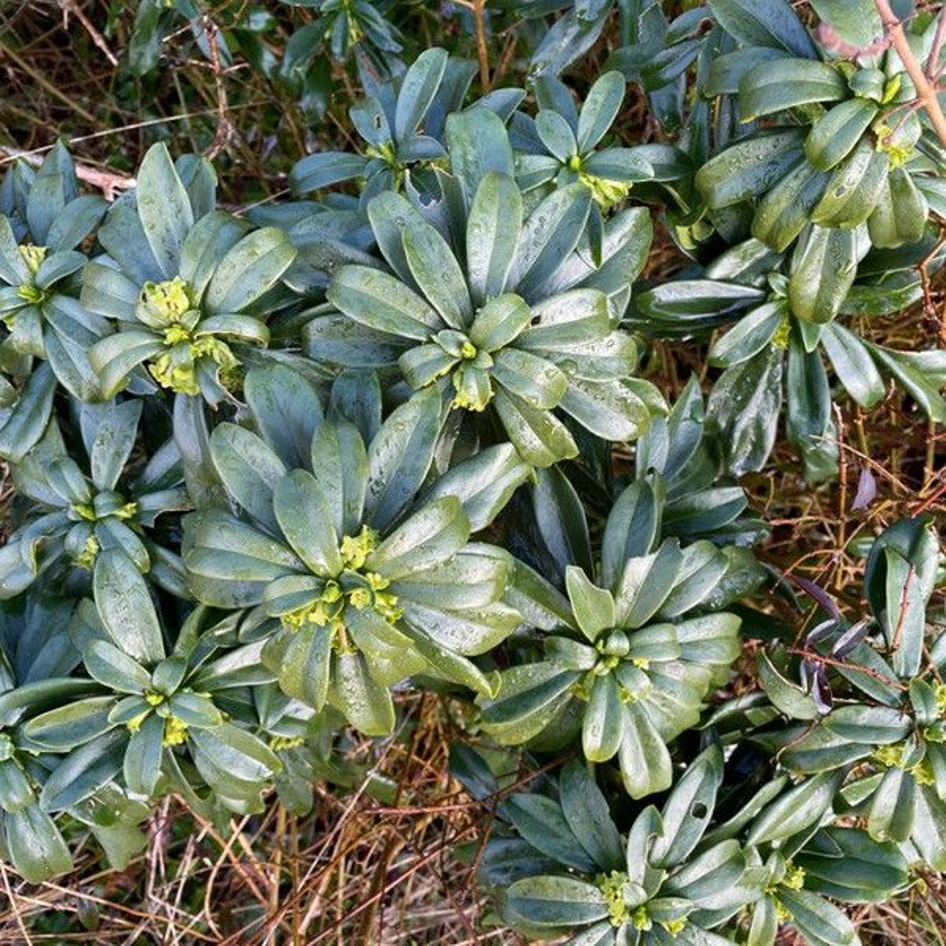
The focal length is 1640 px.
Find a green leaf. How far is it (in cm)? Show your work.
Location: (401, 458)
Edges: (374, 525), (429, 388)
Apparent size = sqrt((429 - 374)^2 + (525 - 388)^2) = 148 px
Physical size: about 6.6 cm
Distance from the camera = focal length * physical size / apparent size = 1640 * 6.6 / 148 = 73.1 cm
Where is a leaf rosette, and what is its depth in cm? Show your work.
Location: (353, 546)
Edges: (249, 376), (476, 691)
Apparent size = sqrt((476 - 249)^2 + (691 - 376)^2) = 388 px
Physical size: about 17.2 cm
Distance from the camera = focal length * physical size / apparent size = 1640 * 17.2 / 388 = 72.7 cm
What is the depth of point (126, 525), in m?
0.811
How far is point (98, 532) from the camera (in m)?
0.808
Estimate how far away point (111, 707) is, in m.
0.796
